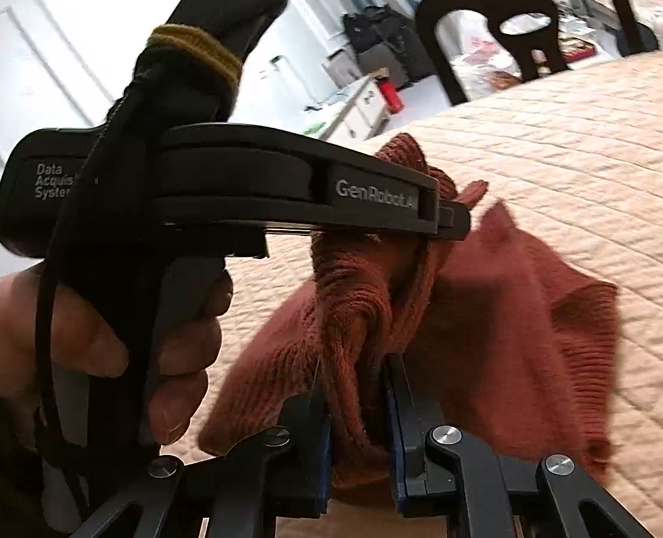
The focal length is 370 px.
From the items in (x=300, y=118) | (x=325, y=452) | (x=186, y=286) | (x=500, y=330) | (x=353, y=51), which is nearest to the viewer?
(x=325, y=452)

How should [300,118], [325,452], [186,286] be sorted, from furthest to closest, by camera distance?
[300,118]
[186,286]
[325,452]

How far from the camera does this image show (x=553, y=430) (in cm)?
11.6

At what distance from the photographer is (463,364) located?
0.517ft

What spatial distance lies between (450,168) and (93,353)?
366 millimetres

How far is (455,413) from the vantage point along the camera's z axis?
14.0 cm

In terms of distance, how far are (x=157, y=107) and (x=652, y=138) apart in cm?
35.4

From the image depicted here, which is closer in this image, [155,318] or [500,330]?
[155,318]

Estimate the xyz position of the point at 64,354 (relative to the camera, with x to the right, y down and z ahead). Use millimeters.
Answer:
(-68, 21, 73)

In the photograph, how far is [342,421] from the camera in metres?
0.09

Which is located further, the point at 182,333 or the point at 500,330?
the point at 500,330

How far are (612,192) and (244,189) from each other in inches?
10.57

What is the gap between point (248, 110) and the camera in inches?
82.00

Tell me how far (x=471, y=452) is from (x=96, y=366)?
94 mm

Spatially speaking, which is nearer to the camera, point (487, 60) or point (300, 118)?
point (487, 60)

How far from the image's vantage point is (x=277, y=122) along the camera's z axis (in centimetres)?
227.3

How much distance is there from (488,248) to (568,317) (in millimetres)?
70

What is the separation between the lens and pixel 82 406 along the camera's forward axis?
8.3 centimetres

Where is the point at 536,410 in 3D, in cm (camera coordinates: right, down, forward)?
(8.2, 5.8, 12.5)

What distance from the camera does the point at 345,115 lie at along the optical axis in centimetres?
229.8

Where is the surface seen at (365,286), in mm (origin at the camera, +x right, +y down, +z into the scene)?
(10, 5, 108)

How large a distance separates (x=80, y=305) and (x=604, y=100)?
17.87 inches

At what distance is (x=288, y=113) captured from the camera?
2364 millimetres
